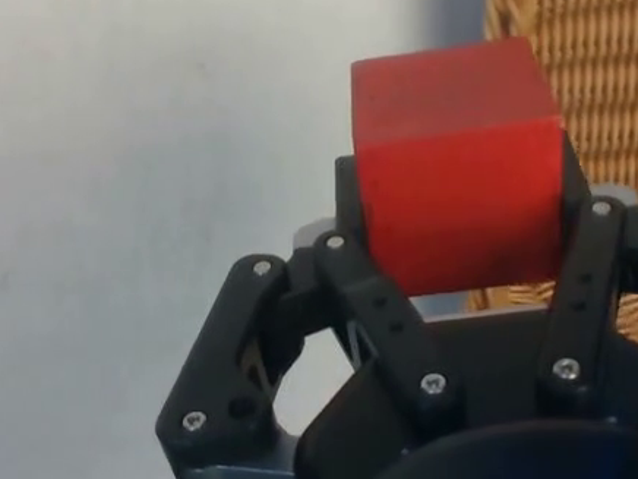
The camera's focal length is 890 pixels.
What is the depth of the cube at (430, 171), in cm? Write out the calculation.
Actual size ≈ 4.2 cm
Edges: (358, 179), (563, 157)
Size in pixels = sqrt((563 - 358)^2 + (179 - 157)^2) = 206 px
Depth = focal length * actual size / size in pixels = 890 * 4.2 / 206 = 18.1 cm
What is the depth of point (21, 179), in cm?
40.9
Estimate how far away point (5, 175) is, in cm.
40.7
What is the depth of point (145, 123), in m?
0.41
